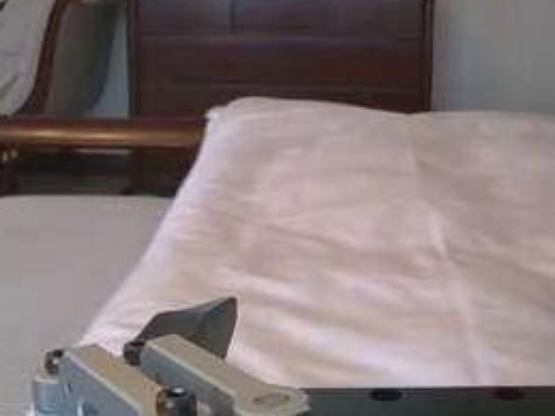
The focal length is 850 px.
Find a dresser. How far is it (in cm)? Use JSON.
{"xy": [221, 35], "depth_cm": 316.5}
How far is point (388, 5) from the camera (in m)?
3.191
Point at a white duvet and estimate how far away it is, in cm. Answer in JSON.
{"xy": [393, 249], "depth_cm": 82.9}
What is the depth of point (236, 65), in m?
3.184
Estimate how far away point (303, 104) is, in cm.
168.1
